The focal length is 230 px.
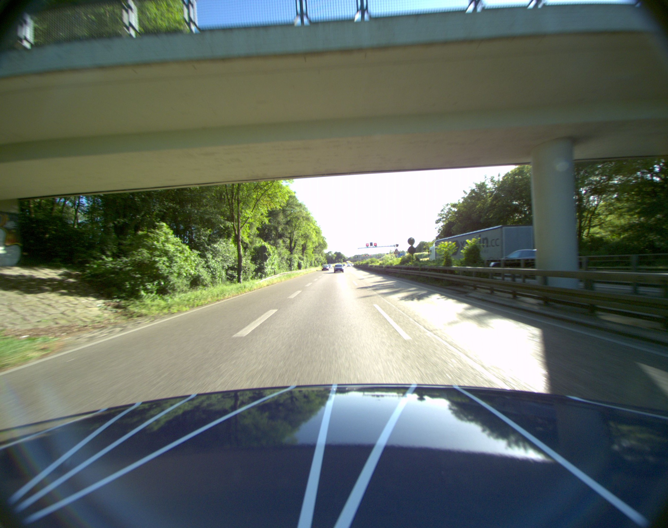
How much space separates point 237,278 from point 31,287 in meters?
13.0

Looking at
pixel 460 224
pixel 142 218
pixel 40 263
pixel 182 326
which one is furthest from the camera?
pixel 460 224

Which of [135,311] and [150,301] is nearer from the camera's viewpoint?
[135,311]

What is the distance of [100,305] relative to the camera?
33.1 feet

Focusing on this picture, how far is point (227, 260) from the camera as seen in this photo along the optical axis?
67.2 feet

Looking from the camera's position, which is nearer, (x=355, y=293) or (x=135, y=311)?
(x=135, y=311)

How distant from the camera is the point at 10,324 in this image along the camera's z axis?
7158 mm

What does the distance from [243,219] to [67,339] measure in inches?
648

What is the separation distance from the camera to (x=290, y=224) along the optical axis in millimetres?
40643

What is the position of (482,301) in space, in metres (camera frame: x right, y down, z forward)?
(5.63, 1.33, 8.94)

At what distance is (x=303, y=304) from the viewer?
993 cm

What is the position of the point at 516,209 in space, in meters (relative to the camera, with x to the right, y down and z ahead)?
(25.02, -7.91, 32.34)

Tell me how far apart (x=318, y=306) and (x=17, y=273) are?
12.3 meters

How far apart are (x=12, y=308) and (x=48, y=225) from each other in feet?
28.3

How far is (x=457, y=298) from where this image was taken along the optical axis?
10197 millimetres

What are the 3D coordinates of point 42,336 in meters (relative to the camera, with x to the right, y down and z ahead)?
(-8.88, 2.13, 7.13)

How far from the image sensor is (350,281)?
21.5m

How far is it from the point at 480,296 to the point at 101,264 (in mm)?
17874

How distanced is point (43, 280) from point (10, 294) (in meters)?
1.78

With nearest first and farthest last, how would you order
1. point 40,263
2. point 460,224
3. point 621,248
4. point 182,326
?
1. point 182,326
2. point 40,263
3. point 621,248
4. point 460,224

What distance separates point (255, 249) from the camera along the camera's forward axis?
2623 cm

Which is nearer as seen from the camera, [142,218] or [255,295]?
[255,295]

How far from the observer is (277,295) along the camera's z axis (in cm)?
1334
